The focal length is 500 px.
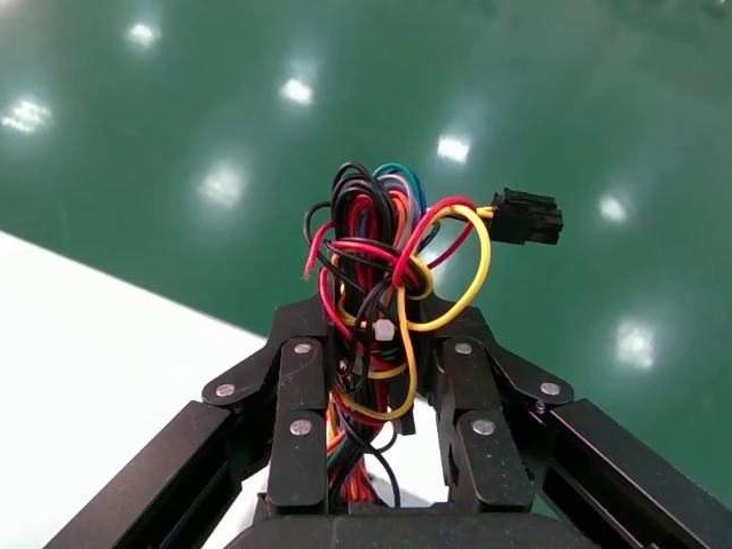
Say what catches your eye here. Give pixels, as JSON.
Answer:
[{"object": "small black connector", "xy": [526, 216]}]

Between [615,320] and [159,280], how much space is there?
0.387 m

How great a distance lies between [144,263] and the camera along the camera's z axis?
41.7 cm

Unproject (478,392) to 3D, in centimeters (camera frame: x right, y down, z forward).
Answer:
(2.1, 2.2, 9.5)

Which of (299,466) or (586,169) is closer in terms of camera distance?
(299,466)

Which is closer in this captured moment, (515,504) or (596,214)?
(515,504)

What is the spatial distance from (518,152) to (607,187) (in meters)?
0.086

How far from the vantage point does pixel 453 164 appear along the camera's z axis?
465mm

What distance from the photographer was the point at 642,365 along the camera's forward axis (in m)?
0.420

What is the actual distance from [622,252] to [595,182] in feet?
0.226

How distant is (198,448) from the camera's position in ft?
0.264

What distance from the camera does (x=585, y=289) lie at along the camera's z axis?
43.6 centimetres

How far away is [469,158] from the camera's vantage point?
18.41 inches

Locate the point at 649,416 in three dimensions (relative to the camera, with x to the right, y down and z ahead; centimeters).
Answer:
(22.6, 11.4, 40.8)

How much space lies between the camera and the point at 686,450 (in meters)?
0.403

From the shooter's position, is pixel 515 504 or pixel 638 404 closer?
pixel 515 504

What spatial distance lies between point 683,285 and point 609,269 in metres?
0.064

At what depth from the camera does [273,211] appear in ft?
1.442
